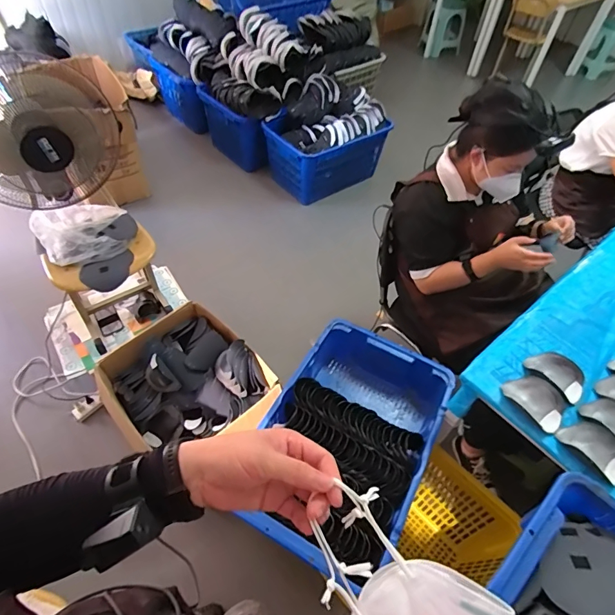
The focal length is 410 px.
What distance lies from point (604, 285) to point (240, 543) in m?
1.379

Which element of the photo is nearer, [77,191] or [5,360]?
[77,191]

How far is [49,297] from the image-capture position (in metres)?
1.844

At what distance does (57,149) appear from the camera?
1.094m

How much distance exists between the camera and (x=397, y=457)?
115.0 cm

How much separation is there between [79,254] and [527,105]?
4.516ft

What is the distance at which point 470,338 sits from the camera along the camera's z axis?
134.7cm

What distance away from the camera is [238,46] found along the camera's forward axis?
2465 millimetres

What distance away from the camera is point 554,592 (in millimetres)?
636

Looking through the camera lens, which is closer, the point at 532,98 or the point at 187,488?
the point at 187,488

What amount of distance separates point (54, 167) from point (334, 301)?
1.471 meters

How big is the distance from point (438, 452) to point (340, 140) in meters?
1.887

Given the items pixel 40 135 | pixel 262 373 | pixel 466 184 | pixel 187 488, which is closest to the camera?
pixel 187 488

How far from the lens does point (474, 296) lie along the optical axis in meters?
1.391

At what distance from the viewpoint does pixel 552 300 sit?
47.80 inches

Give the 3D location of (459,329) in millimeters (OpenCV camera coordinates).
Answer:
(507, 72, 1382)

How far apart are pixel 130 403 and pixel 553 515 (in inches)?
49.49

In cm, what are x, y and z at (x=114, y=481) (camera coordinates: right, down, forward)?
(-18.5, 16.7, 39.6)

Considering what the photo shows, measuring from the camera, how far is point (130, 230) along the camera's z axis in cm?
147.4

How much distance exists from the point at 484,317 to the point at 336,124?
171.2cm

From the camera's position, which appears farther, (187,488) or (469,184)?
(469,184)

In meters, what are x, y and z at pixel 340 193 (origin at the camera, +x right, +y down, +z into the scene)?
(0.214, -0.748, 2.719)

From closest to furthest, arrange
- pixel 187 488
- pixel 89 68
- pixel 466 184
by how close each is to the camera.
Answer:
pixel 187 488 → pixel 466 184 → pixel 89 68
